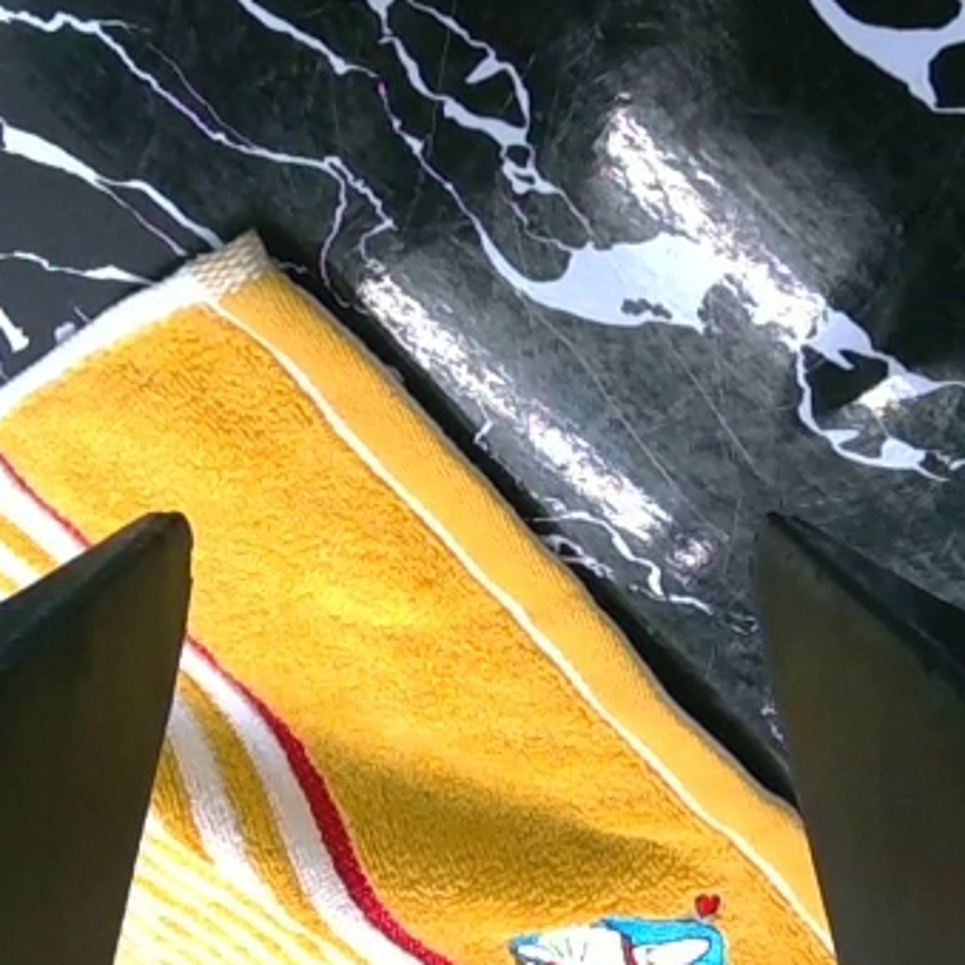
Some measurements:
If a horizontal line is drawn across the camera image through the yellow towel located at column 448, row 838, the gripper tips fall above it.
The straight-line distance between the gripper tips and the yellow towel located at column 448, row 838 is 0.111 m.
